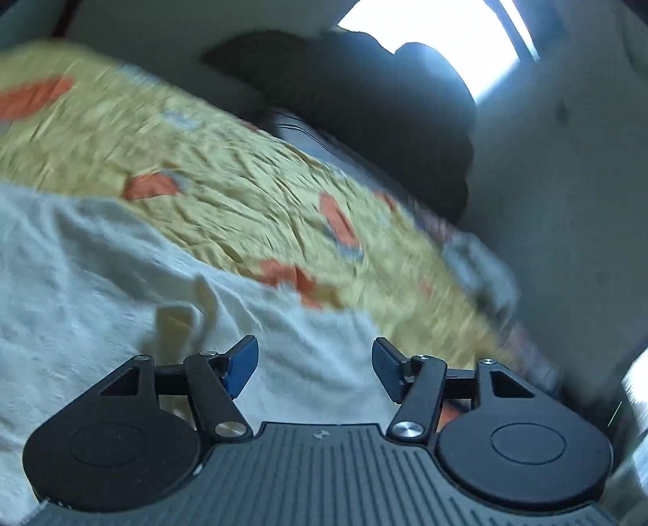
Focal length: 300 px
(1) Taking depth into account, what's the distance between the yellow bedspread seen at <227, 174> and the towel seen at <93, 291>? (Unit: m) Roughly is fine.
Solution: 0.30 meters
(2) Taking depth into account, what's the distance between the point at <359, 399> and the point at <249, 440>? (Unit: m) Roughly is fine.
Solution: 0.24 meters
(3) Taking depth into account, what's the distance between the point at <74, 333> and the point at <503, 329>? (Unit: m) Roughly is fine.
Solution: 1.20 meters
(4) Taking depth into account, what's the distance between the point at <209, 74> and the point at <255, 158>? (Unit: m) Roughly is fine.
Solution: 0.84 meters
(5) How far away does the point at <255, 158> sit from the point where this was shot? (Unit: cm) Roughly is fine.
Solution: 54 centimeters
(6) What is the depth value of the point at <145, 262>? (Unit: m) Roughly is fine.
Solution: 0.19 meters
